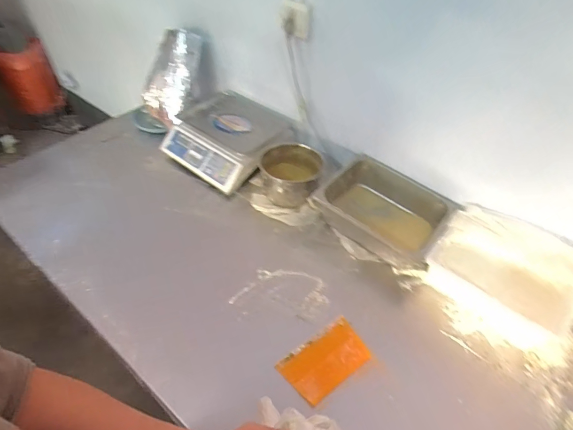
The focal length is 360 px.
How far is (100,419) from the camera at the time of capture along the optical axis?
0.416 m

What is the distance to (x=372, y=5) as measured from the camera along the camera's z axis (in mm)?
1026

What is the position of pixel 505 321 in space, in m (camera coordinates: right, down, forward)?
(0.515, 0.251, 0.825)

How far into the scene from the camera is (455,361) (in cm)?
85.8

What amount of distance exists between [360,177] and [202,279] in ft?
1.822

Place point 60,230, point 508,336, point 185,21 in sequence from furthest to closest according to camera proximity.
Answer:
point 185,21 > point 60,230 > point 508,336

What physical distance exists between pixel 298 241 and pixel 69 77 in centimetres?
217.5

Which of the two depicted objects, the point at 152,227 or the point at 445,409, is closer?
the point at 445,409

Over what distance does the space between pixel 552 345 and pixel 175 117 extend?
123.6 centimetres

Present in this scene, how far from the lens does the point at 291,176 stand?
1092 mm

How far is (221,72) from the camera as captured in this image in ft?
4.129

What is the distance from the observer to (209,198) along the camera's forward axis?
112.6cm

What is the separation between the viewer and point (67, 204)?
111.2 cm

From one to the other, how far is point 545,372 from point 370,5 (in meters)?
1.050

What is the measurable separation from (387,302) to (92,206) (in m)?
0.916

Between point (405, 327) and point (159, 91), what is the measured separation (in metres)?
1.102

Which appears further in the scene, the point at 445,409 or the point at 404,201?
the point at 404,201

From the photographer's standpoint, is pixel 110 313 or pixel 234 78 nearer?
pixel 110 313

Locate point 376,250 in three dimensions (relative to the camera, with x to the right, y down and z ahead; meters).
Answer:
(0.238, 0.094, 0.930)

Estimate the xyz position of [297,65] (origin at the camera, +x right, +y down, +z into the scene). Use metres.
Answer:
(0.039, -0.518, 1.220)

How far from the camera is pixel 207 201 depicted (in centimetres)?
112.4

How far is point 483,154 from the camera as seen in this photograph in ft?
3.268

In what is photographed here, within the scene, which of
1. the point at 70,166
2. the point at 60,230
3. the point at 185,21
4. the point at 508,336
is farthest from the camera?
the point at 185,21
